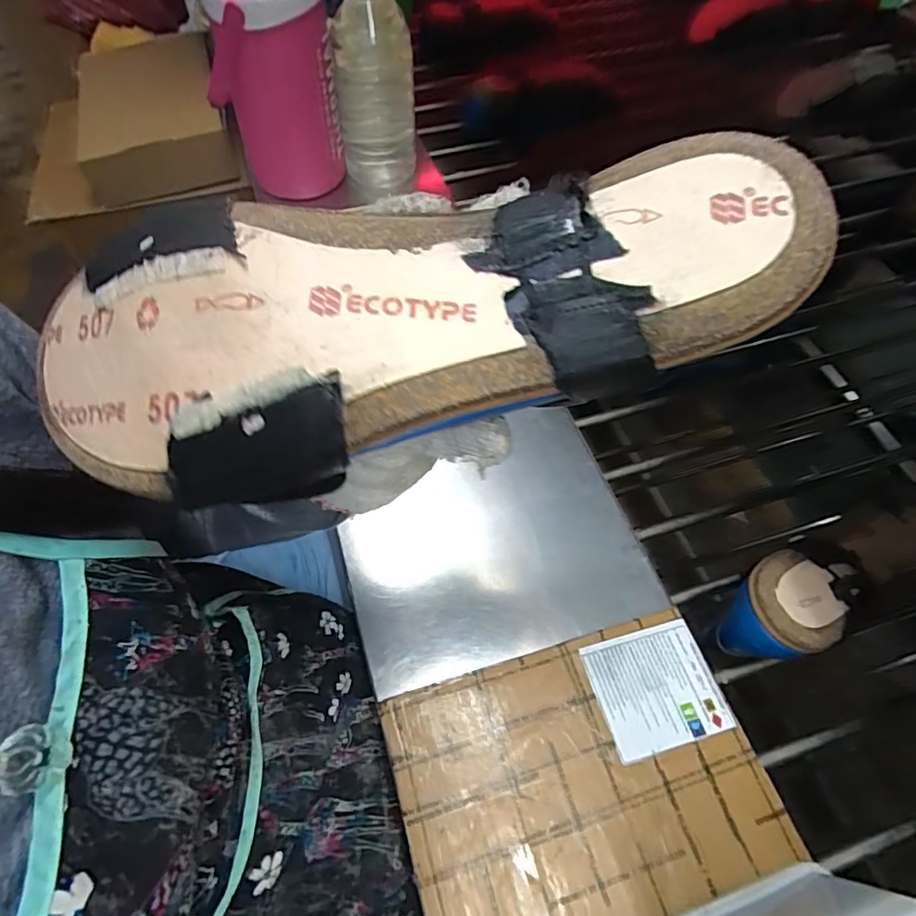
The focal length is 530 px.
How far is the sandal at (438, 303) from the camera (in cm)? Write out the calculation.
Endpoints: (37, 374), (833, 263)
True size ≈ 24.3 cm
Size in pixels = √((833 − 37)² + (374 − 263)²) = 804 px
Distance = focal length × true size ÷ size in pixels = 530 × 24.3 ÷ 804 = 16.0 cm
